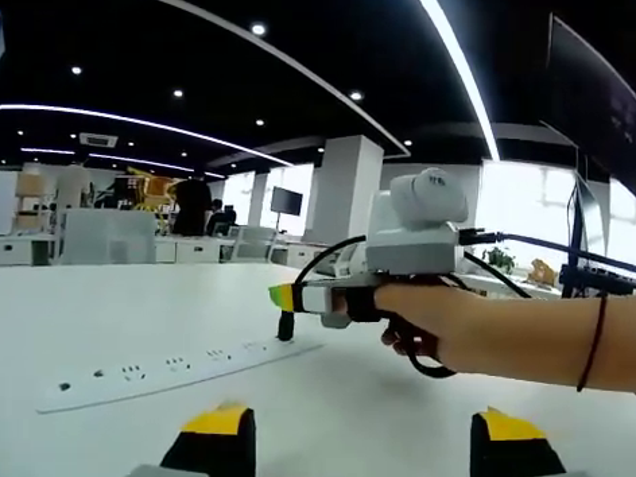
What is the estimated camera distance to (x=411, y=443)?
0.441 ft

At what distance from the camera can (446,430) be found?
0.479 feet

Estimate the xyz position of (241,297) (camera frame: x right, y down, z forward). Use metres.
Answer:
(-0.136, 0.099, 0.482)

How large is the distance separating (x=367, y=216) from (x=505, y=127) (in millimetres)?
2523

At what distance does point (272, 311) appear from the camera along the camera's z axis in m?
0.415

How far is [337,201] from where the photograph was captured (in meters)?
4.307

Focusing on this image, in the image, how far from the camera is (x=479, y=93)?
7.342 feet

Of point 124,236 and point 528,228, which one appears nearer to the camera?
point 124,236

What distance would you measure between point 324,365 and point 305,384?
0.044 m

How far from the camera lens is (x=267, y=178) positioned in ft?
19.967

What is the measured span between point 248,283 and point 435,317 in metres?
0.515

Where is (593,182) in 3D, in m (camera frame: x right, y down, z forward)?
(4.223, -1.113, 2.834)

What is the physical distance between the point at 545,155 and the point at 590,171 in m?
0.850

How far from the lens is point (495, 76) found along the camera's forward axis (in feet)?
7.298

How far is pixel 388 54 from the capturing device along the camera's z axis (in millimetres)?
2508

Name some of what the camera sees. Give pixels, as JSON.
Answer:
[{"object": "counter", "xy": [39, 322]}]

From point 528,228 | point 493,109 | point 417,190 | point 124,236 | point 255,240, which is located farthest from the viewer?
point 528,228

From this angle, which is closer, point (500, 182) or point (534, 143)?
point (534, 143)
